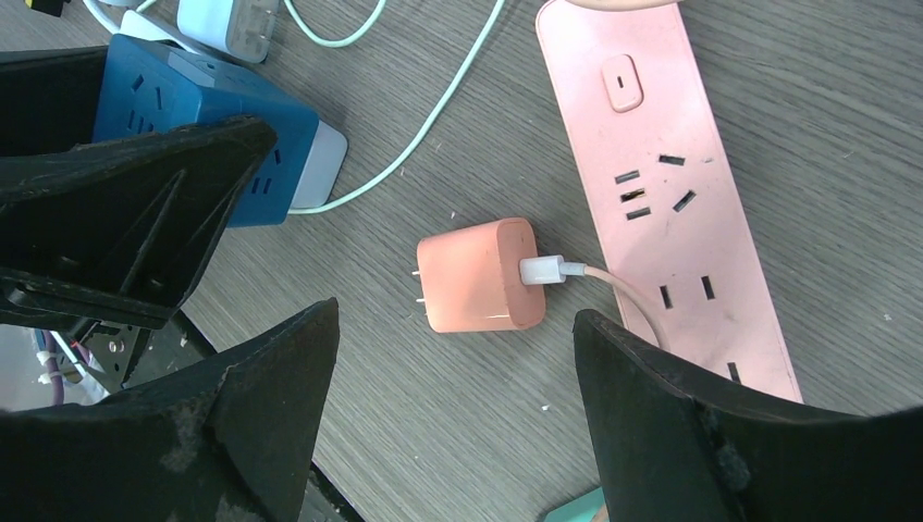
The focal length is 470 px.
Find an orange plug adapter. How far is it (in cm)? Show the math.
Position in the image: (479, 299)
Endpoints: (472, 227), (488, 329)
Span in the image = √((488 − 472)² + (329 − 227)²) = 103 px
Real span ≈ 3.9 cm
Distance = focal length × real span / span in the image = 470 × 3.9 / 103 = 17.8 cm
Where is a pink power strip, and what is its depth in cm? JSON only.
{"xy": [632, 100], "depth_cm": 15.1}
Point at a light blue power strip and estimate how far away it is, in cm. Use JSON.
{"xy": [585, 502], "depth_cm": 18.8}
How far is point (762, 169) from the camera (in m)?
0.160
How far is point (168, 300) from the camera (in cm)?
17.3
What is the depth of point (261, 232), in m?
0.279
